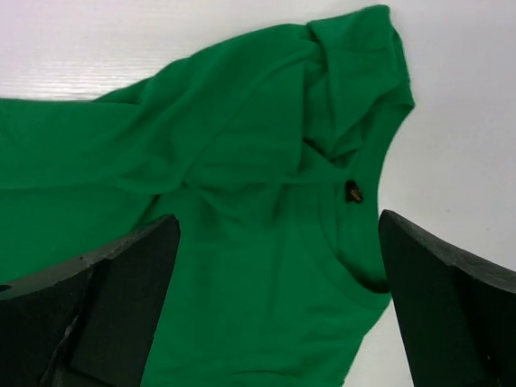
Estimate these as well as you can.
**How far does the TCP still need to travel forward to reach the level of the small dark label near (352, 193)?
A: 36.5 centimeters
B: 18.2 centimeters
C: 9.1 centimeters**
C: 9.1 centimeters

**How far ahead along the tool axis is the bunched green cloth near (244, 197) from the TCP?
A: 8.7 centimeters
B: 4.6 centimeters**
A: 8.7 centimeters

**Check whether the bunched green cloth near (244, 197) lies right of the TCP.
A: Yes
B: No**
B: No

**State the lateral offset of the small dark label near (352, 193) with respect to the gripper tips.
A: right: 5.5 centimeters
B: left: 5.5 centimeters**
A: right: 5.5 centimeters

